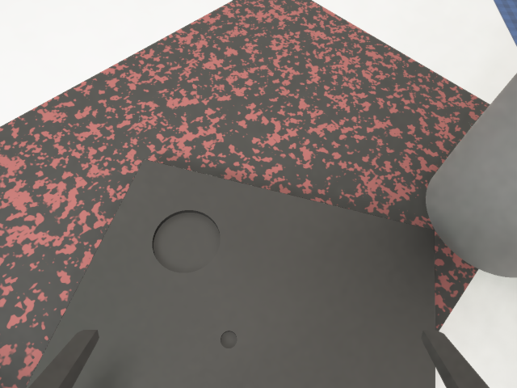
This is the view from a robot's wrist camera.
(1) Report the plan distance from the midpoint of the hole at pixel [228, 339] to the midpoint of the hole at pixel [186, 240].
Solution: 6.7 centimeters.
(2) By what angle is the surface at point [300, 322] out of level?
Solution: 0°.
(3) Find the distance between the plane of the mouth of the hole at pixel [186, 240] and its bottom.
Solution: 0.4 centimeters.
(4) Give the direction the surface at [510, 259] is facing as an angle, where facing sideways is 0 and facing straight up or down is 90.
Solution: 3°.
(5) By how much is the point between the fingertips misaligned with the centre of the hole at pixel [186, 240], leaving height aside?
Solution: 8.0 centimeters.
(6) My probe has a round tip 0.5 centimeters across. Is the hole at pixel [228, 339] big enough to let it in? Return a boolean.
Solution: True
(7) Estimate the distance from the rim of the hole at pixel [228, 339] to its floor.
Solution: 0.3 centimeters.
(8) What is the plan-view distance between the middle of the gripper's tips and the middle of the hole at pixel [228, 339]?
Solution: 1.5 centimeters.
